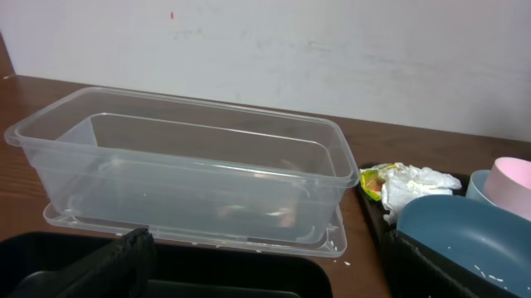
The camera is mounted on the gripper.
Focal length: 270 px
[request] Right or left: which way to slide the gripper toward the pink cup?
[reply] Right
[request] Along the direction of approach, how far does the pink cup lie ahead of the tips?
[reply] 19.5 centimeters
